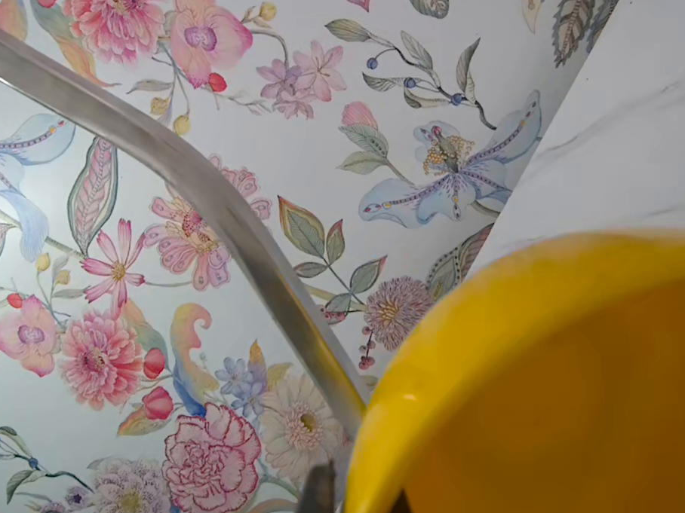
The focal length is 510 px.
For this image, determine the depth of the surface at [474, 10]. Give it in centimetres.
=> 54.4
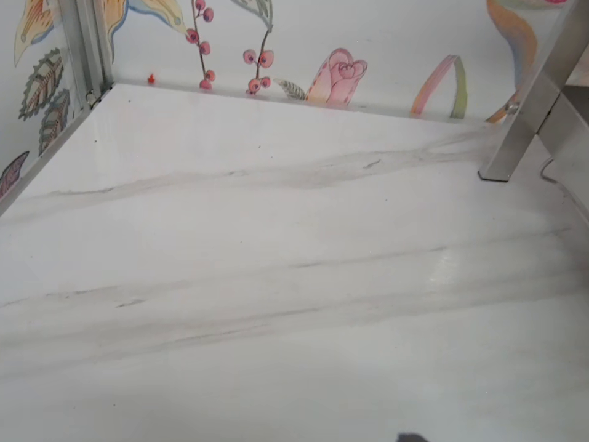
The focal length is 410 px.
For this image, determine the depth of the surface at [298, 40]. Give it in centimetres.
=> 44.6
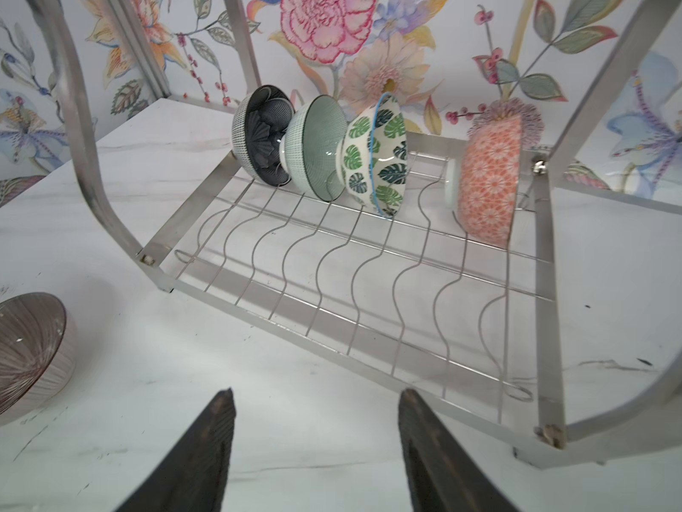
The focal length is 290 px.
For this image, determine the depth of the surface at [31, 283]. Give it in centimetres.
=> 33.3
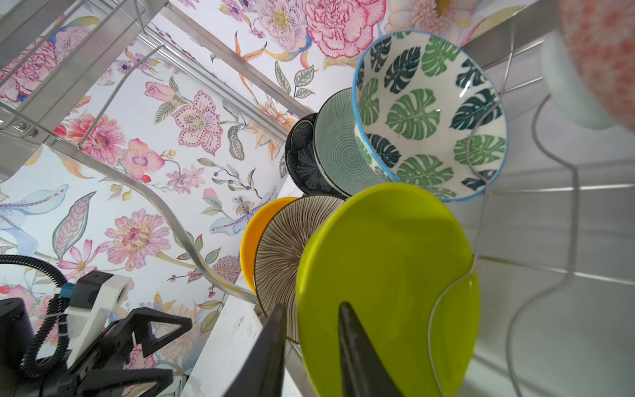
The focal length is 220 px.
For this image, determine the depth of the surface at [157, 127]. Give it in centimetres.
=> 62.9
